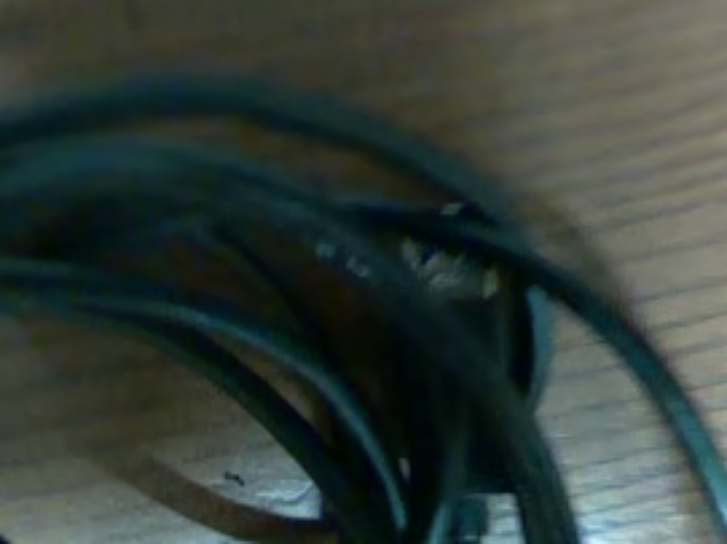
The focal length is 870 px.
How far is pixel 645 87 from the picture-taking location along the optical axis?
0.126m

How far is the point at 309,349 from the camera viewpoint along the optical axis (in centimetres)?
12.2

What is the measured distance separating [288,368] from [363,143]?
3.3 centimetres

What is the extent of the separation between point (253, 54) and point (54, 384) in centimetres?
5.3

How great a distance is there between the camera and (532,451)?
12.7 cm

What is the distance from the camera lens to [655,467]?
131 mm

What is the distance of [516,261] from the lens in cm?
12.5

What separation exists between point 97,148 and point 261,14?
0.028 m

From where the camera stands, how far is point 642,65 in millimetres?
126

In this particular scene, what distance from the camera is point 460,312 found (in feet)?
0.410

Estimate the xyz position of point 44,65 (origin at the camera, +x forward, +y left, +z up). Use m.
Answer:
(0.120, 0.042, 0.027)

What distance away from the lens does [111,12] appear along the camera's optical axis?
12.1cm

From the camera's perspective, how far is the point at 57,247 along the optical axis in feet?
0.400

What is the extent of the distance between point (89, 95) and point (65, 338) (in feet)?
0.109

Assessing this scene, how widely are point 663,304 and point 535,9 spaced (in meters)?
0.047

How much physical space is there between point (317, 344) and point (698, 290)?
0.058m

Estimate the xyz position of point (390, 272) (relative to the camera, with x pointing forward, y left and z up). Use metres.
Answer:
(0.123, -0.004, 0.000)

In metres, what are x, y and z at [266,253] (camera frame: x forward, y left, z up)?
(0.124, 0.013, 0.002)
